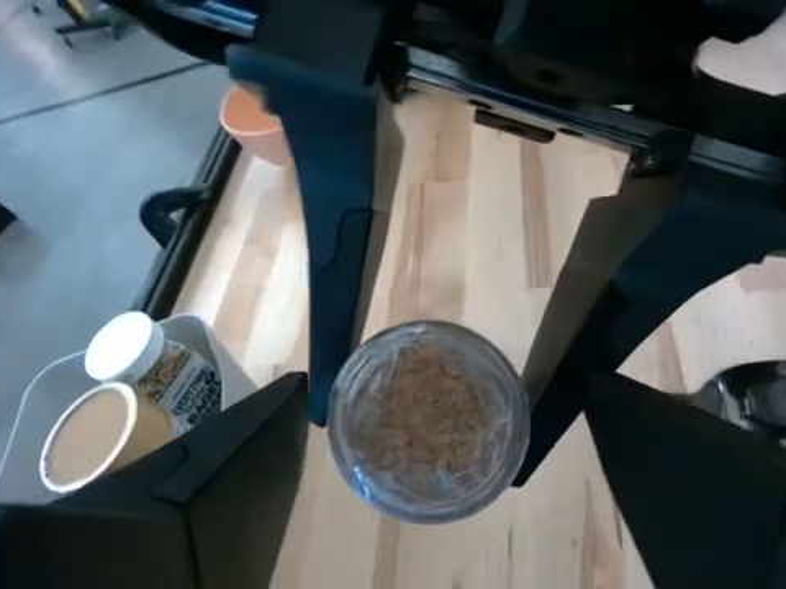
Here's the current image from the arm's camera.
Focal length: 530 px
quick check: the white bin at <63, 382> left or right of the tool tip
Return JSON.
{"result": "left"}
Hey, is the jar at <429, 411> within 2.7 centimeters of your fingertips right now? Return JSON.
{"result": true}
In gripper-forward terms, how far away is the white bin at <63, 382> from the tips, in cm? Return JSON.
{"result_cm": 22.4}
